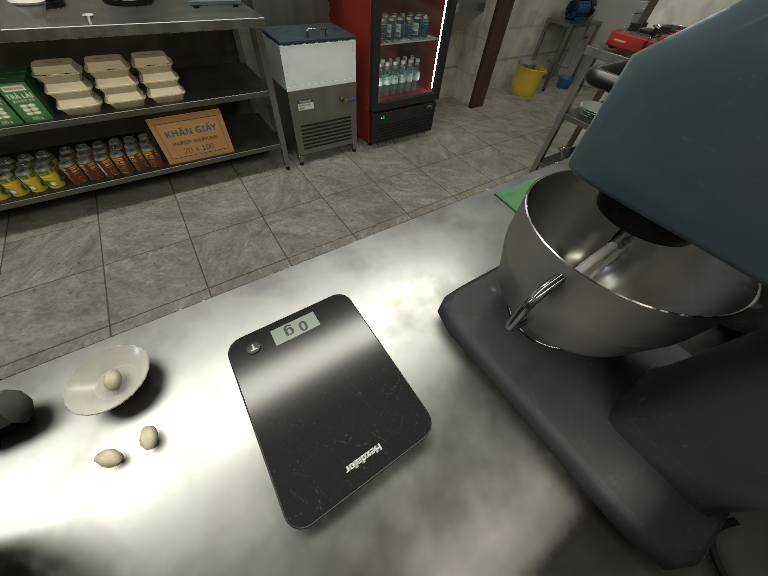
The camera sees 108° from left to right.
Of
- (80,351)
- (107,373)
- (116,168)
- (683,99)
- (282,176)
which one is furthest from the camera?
(282,176)

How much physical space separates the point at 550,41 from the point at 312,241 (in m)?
4.15

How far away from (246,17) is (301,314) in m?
1.84

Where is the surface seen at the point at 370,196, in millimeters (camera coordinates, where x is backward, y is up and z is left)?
(-1991, 649, 96)

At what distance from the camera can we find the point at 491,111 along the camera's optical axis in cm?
305.2

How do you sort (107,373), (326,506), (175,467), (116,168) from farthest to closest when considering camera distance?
(116,168), (107,373), (175,467), (326,506)

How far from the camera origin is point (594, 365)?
13.66 inches

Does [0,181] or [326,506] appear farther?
[0,181]

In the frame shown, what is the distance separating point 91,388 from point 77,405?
0.02 m

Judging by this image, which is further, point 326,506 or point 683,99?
point 326,506

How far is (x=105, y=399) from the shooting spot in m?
0.31

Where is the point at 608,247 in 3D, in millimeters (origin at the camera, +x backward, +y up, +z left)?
(-275, 40, -220)

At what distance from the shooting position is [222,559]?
0.819ft

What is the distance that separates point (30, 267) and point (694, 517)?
2432 mm

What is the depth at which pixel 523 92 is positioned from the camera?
3.36 meters

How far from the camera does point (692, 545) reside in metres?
0.25

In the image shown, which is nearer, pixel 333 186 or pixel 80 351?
pixel 80 351

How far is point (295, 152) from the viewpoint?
228.2 cm

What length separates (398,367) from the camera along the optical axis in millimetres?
367

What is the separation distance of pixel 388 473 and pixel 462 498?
0.258ft

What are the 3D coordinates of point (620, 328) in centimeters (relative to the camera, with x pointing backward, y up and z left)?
(-23.4, -3.4, -19.7)

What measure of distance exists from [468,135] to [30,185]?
3.04 meters

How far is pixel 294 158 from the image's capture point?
87.67 inches
